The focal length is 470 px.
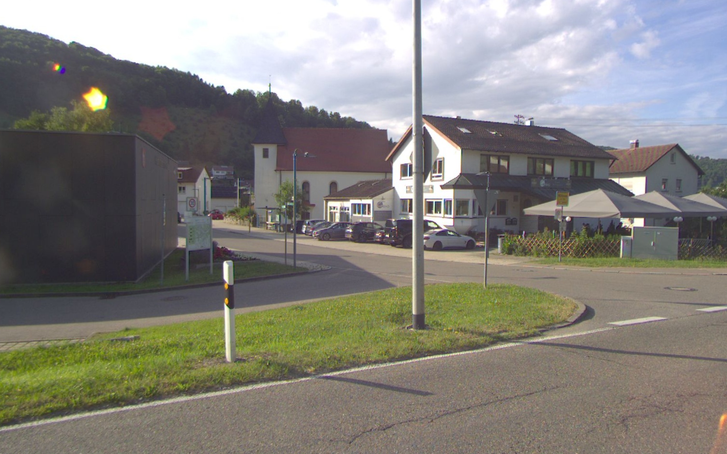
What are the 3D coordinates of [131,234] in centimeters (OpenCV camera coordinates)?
(-927, 29, 1852)

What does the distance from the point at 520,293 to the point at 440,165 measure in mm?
27648

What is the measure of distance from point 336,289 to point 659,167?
47.7 meters

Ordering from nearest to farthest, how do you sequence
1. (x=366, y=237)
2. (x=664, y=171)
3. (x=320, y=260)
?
(x=320, y=260) < (x=366, y=237) < (x=664, y=171)

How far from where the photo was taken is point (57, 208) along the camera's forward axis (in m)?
17.8

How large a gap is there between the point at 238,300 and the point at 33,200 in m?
10.4

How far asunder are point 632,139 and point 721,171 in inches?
437

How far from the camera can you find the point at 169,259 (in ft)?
80.7

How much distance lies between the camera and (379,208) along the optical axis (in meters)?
44.1

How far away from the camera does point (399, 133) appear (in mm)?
42355

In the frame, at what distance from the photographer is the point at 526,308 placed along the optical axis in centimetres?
854

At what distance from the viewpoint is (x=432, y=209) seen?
3896 centimetres

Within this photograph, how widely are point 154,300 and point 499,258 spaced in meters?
16.5

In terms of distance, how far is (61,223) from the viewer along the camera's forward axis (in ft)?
58.7

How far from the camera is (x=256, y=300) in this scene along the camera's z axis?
13.1m

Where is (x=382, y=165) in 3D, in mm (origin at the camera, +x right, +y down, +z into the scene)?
(2631, -8404, 67636)

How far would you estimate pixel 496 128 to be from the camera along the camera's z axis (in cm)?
4086

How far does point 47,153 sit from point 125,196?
317cm

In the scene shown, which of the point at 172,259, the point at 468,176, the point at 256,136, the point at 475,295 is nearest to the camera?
the point at 475,295

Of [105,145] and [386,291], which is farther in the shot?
[105,145]

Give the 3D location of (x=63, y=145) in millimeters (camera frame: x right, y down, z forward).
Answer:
(-11583, -3022, 17749)

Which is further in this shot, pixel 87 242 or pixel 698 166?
pixel 698 166
